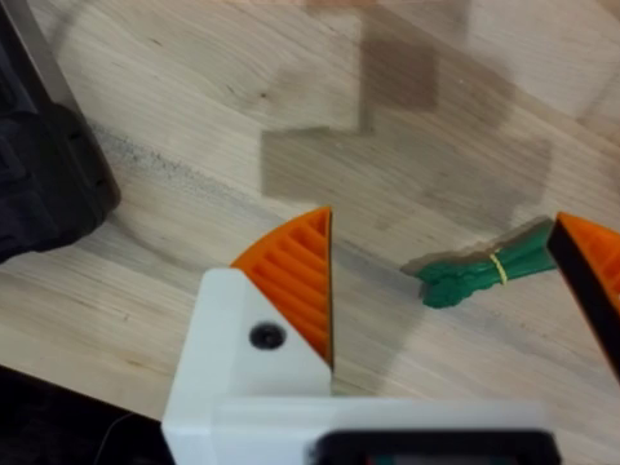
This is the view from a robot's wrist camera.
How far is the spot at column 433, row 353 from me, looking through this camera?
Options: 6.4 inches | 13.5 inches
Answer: 13.5 inches
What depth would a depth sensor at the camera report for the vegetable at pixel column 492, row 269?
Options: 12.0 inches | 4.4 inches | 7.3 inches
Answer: 12.0 inches
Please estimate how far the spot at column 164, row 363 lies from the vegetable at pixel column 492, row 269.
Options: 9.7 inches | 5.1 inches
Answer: 9.7 inches
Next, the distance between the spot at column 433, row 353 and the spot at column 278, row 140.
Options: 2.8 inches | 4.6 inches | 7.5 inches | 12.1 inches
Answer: 7.5 inches
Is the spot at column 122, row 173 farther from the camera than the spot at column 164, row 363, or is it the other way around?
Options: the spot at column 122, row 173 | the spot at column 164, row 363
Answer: the spot at column 164, row 363
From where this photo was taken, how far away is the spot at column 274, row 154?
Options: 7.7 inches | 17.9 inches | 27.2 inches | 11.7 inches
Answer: 11.7 inches
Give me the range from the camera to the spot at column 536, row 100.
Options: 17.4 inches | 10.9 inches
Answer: 10.9 inches
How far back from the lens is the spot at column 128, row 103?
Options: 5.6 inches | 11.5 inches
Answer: 11.5 inches
